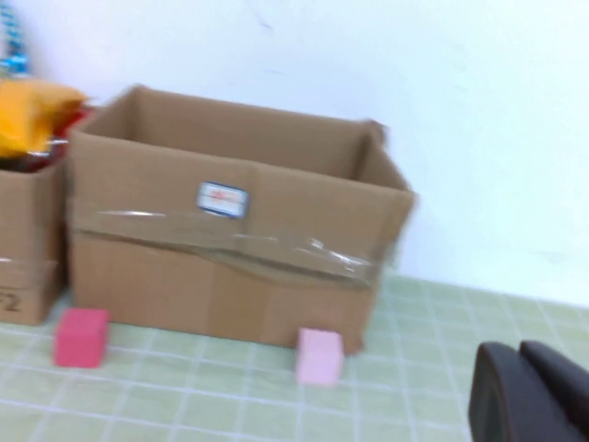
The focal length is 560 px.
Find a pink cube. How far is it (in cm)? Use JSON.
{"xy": [319, 354], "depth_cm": 50.6}
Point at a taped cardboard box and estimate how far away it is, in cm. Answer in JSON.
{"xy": [235, 234], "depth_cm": 48.3}
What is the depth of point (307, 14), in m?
0.573
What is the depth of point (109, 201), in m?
0.473
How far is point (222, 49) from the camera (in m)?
0.595
